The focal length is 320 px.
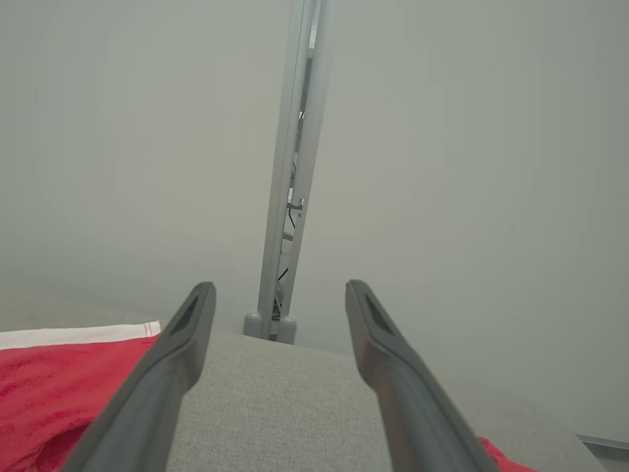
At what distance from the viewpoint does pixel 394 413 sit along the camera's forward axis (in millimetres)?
67

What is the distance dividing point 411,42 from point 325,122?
17.6cm

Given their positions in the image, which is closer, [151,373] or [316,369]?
[151,373]

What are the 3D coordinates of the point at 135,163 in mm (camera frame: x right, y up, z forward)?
(-343, 140, 597)

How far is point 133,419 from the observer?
0.182 feet

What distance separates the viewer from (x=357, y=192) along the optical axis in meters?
0.616

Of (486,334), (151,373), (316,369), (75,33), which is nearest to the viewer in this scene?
(151,373)

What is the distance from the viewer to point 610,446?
0.731m

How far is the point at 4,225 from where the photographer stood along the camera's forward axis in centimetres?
62.4

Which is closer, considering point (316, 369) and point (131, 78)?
point (316, 369)

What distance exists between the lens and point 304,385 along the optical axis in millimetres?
329

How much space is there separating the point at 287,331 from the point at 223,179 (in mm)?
348

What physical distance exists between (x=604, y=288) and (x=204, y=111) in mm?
800

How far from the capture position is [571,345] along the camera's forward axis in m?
0.670

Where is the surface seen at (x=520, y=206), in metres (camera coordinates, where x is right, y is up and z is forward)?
(0.356, 0.049, 0.606)

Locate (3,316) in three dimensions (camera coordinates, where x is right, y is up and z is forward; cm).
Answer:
(-37.0, -9.4, 33.1)

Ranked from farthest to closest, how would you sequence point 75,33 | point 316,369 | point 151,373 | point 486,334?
point 486,334 > point 75,33 > point 316,369 > point 151,373

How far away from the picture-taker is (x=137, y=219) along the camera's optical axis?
2.049 ft

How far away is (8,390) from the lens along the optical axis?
0.727 ft

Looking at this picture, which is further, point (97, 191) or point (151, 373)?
point (97, 191)

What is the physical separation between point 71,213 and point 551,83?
89.4 centimetres

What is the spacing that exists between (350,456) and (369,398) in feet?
0.269

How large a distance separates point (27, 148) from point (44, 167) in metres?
0.048
